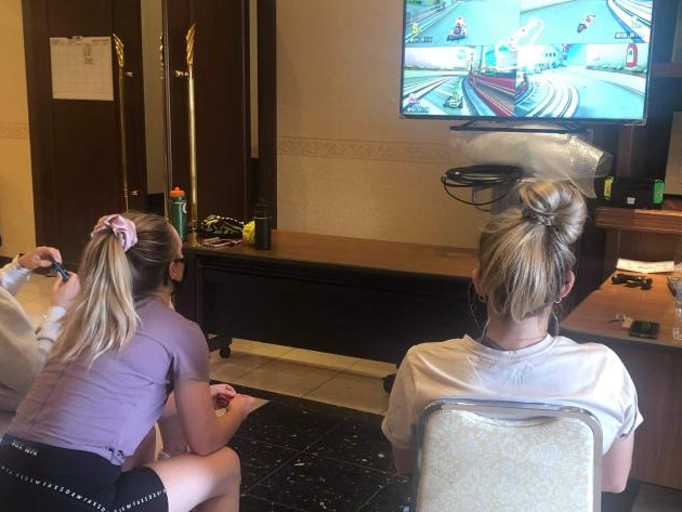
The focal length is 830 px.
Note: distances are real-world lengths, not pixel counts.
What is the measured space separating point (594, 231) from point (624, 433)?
189 cm

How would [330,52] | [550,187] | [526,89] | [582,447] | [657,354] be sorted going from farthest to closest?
[330,52]
[526,89]
[657,354]
[550,187]
[582,447]

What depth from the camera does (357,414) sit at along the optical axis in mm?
3233

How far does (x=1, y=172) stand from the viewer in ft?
18.6

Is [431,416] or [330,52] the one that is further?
[330,52]

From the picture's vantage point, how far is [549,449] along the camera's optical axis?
1.32m

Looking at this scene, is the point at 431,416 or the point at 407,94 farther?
the point at 407,94

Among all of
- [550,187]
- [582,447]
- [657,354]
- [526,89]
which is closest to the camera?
[582,447]

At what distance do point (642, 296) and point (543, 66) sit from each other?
1077mm

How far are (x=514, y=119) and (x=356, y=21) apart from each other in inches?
47.7

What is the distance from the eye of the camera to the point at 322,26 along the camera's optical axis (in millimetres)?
4277

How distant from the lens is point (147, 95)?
567cm

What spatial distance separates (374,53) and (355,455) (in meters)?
2.15

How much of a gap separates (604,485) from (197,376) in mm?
840

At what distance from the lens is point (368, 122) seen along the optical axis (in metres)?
4.24

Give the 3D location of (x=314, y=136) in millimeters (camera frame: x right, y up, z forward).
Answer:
(-142, 633, 4407)

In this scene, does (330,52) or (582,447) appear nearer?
(582,447)

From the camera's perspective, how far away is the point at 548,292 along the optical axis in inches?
58.5

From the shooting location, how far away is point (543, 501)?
1.35 metres

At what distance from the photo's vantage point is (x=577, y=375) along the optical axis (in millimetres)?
1470

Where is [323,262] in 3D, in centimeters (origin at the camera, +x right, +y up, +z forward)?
(-7, -2, 312)

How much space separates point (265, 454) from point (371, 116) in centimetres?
201

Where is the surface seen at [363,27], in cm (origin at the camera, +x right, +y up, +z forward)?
(11, 114, 416)
